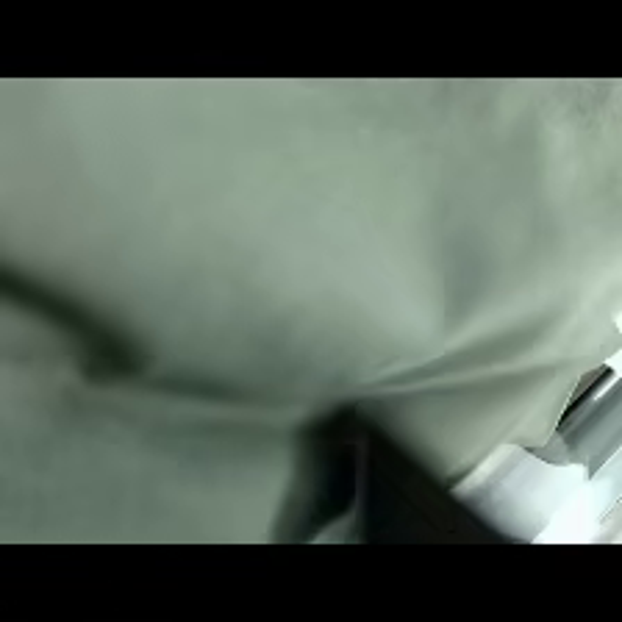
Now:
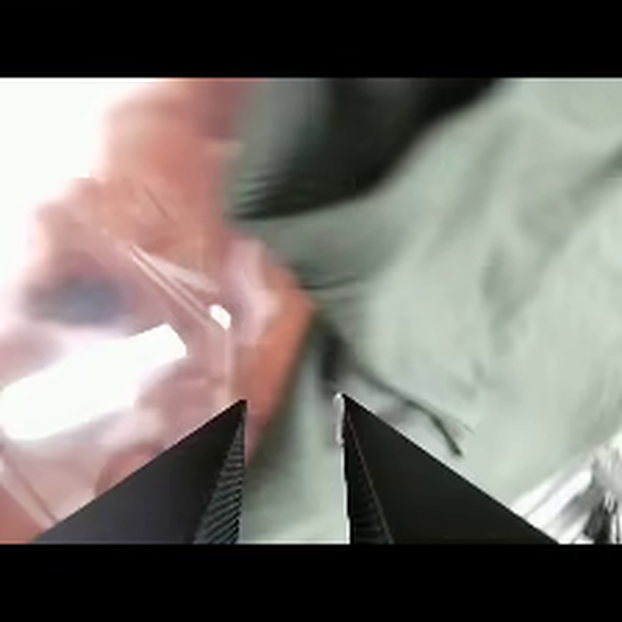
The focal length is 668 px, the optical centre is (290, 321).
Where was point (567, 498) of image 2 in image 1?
out of view
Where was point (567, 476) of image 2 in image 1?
out of view
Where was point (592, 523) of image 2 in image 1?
out of view
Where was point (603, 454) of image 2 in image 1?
out of view
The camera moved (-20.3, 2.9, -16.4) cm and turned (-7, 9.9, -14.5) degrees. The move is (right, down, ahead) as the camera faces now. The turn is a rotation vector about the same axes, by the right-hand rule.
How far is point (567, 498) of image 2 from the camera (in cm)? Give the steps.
Same point in image 1: out of view, so can't triangulate
Depth by eye ≈ 63.5 cm
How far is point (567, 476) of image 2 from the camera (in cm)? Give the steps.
Same point in image 1: out of view, so can't triangulate
Depth by eye ≈ 59.5 cm
